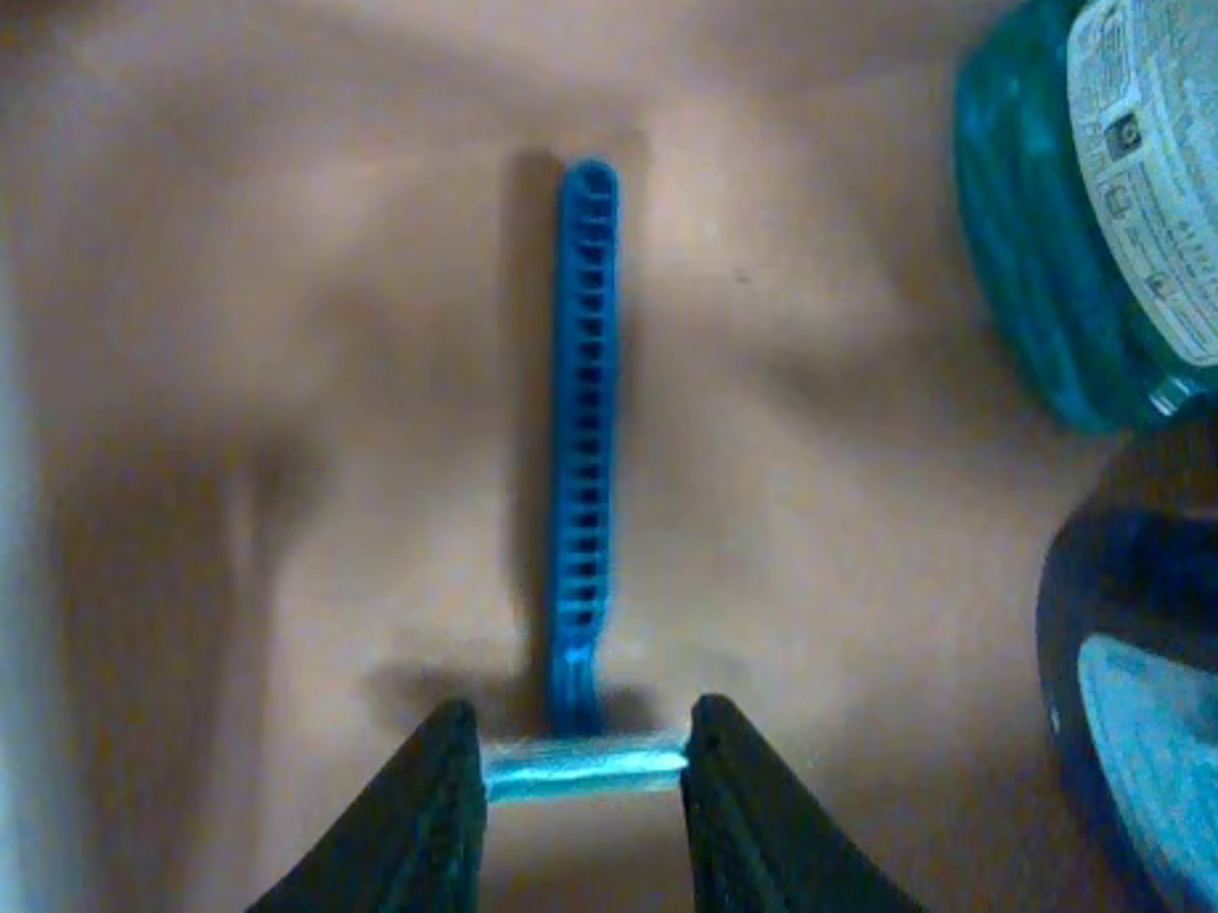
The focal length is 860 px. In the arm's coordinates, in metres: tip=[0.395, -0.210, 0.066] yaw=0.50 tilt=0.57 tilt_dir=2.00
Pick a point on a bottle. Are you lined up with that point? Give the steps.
Bottle: pixel (1200, 93)
Spot straight below the gripper: (571, 654)
Offset right in the picture ≈ 0.080 m
Offset up in the picture ≈ 0.082 m
Picture right, in the arm's axes = (cos(yaw), sin(yaw)) = (cos(0.50), sin(0.50)) = (0.878, 0.479)
Picture up, in the arm's axes = (-sin(yaw), cos(yaw)) = (-0.479, 0.878)
Move = offset right × picture right + offset up × picture up = 0.080 × (0.878, 0.479) + 0.082 × (-0.479, 0.878) = (0.031, 0.110) m
Target = tip + move = (0.395, -0.210) + (0.031, 0.110) = (0.426, -0.100) m
Length of the move = √(0.031² + 0.110²) = 0.114 m
Lined up (within 0.02 m)? 0.114 ≥ 0.02, so no
